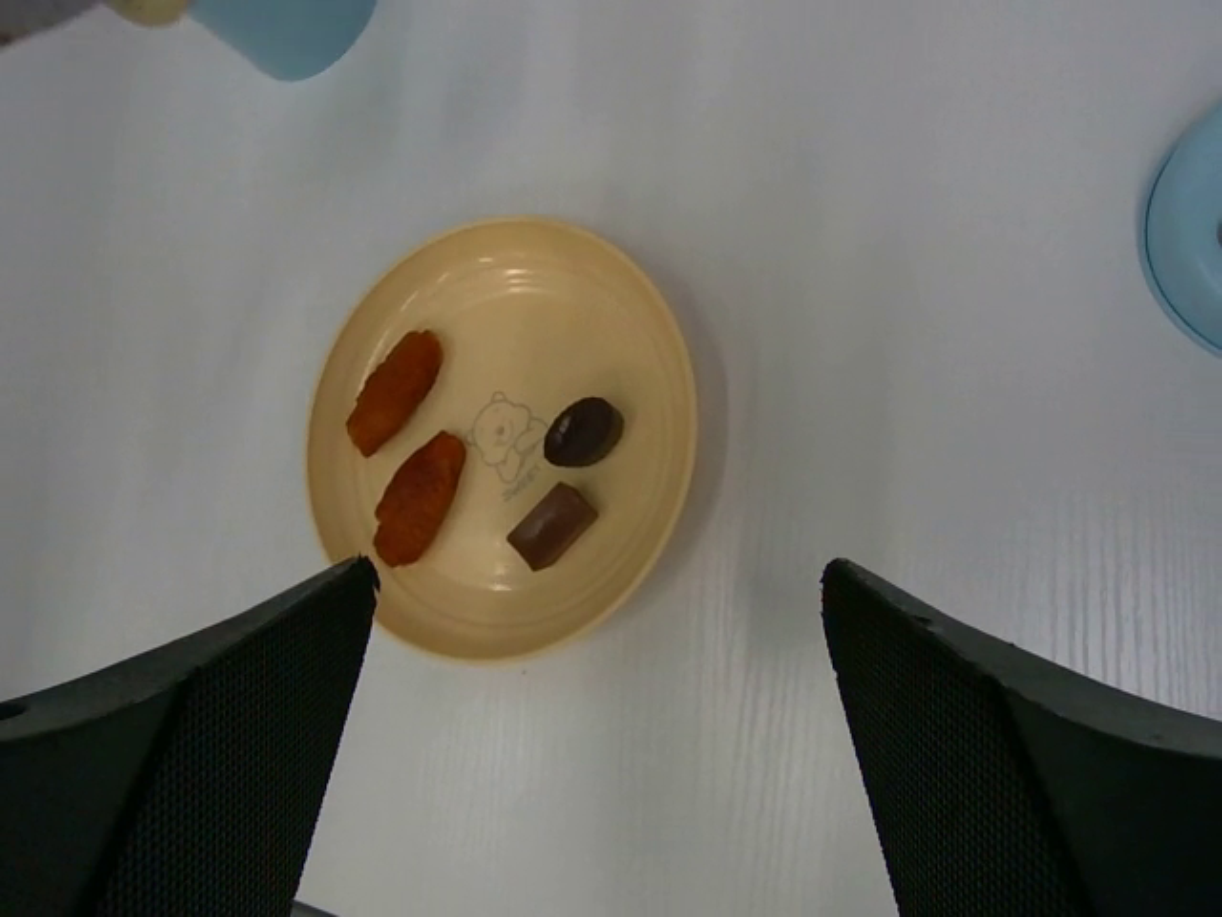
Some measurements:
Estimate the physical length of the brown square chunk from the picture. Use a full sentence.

A ruler laid along the brown square chunk would read about 0.037 m.

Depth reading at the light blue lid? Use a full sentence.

The z-distance from the camera to the light blue lid is 0.245 m.

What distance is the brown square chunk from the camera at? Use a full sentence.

Looking through the camera, the brown square chunk is about 0.315 m away.

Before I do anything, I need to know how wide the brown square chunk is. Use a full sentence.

The brown square chunk has a width of 0.022 m.

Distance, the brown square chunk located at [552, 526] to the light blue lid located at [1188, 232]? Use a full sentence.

The distance of the brown square chunk from the light blue lid is about 0.249 m.

